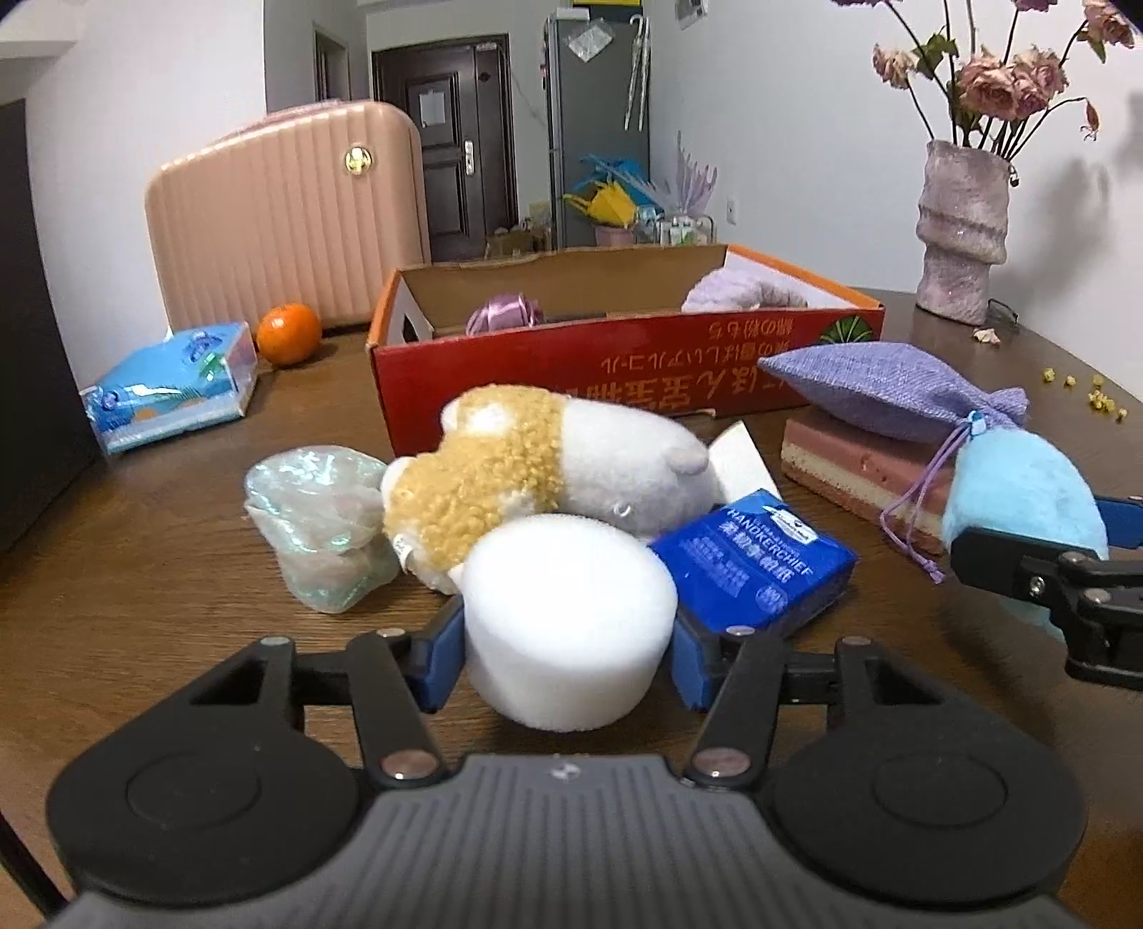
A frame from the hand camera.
> In pixel coordinates, is x of the white sponge near (569,607) minus x of the blue tissue pack near (188,381) negative or positive?
A. negative
B. positive
B.
> Suppose the white sponge near (569,607) is to be moved into the blue tissue pack near (188,381)'s column of the photo. Is the needed shift toward the left?
A. no
B. yes
B.
